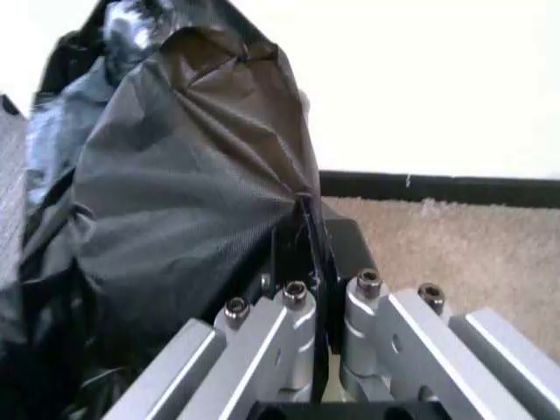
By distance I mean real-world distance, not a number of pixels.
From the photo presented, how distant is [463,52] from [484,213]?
0.903 feet

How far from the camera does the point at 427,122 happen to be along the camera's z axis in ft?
1.413

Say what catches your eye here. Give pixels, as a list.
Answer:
- bag [184,192]

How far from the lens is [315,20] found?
1.207 ft

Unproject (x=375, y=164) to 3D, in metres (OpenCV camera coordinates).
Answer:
(0.178, -0.064, 0.515)

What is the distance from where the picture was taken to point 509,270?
1.562 ft

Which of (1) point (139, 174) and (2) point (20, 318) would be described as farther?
(2) point (20, 318)

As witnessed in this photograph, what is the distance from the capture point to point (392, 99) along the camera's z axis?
417mm

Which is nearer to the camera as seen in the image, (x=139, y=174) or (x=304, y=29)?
(x=139, y=174)

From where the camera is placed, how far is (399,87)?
40.1 centimetres

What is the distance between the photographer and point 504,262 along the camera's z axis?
48.4cm

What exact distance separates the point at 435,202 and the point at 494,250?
0.113m

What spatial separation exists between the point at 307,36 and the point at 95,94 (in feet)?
0.944

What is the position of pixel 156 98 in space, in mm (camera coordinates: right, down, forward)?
(-54, -38, 127)

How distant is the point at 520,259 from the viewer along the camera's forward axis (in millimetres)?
481

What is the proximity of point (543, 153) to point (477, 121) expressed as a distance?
116 mm

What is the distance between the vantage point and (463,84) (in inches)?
14.92

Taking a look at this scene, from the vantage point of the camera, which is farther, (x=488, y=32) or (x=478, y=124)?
(x=478, y=124)
